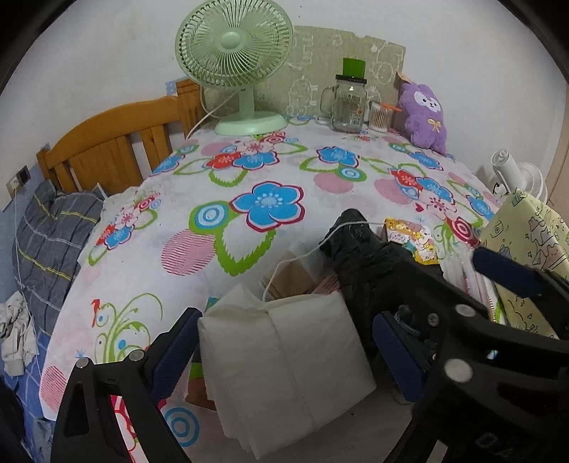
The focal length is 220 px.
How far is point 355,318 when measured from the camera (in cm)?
12.7

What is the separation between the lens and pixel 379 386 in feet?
0.376

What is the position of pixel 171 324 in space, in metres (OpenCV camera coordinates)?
(-0.087, 0.057, 0.142)

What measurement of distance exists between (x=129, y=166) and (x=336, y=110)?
69.3 cm

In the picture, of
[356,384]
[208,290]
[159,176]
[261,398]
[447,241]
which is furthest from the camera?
[159,176]

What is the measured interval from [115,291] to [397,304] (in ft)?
0.759

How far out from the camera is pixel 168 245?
196mm

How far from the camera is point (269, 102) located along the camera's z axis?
50.9 centimetres

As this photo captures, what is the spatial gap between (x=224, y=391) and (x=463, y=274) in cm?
21.5

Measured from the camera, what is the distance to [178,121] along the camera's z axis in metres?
0.518

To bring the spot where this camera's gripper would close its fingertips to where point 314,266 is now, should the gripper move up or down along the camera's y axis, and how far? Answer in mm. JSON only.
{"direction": "up", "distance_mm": 22}

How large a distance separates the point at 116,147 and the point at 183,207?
0.622 meters

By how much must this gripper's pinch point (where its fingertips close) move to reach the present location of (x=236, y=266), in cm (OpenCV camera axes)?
(-4.2, -2.0, 5.1)

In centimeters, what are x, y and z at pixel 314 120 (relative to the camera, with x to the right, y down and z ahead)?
(7.3, -34.0, 50.7)

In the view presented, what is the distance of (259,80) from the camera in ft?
1.058

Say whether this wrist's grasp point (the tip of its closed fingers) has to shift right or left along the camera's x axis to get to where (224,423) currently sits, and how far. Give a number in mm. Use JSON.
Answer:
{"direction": "left", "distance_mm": 26}

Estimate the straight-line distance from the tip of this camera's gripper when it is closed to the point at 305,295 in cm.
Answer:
1.7

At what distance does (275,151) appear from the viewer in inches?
13.67

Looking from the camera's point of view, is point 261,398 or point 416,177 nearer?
point 261,398

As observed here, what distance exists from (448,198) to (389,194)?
0.396 feet

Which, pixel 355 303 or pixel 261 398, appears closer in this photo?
pixel 261 398

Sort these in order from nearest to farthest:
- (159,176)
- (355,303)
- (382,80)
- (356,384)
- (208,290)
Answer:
(356,384) → (355,303) → (208,290) → (159,176) → (382,80)

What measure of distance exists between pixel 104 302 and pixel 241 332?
16.2cm

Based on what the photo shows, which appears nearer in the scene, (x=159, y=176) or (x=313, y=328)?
(x=313, y=328)

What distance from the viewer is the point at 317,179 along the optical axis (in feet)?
0.926

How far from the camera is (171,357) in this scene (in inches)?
2.80

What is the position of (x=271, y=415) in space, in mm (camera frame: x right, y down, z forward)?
(-7, 71, 74)
